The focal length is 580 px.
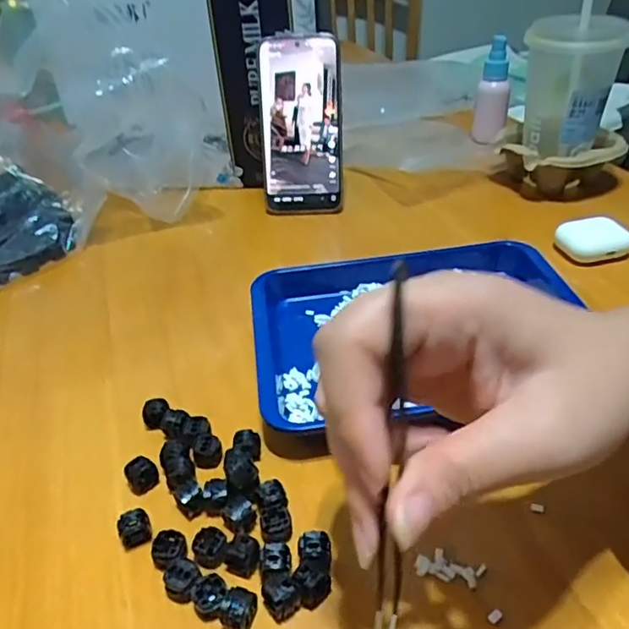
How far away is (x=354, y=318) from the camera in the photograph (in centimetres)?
17.3

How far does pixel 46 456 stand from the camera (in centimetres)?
34.1

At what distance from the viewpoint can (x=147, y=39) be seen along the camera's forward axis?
0.532 meters

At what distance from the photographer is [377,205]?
1.899 feet

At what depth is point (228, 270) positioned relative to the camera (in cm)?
48.4

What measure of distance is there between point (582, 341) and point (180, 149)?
19.37 inches

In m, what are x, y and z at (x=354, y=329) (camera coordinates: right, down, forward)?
(0.012, 0.004, 0.171)

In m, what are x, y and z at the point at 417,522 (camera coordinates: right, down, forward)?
(0.029, 0.059, 0.164)

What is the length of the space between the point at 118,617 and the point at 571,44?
0.525 m

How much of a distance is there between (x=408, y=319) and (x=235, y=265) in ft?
1.087

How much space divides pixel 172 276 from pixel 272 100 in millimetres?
189

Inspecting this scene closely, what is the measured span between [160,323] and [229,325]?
0.055 meters

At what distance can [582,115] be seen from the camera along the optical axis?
20.69 inches

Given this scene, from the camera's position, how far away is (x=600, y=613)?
24.9cm

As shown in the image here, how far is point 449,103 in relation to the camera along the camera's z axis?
802 mm

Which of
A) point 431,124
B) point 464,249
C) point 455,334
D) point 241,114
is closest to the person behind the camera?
point 455,334

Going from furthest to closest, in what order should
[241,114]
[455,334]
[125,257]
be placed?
[241,114], [125,257], [455,334]

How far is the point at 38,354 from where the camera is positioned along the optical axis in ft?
1.388

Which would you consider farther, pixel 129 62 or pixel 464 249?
pixel 129 62

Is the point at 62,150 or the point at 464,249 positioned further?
the point at 62,150

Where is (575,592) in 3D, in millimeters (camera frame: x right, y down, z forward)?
(115, 123, 255)

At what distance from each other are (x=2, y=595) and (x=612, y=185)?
59.4 centimetres

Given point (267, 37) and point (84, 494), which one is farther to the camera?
point (267, 37)
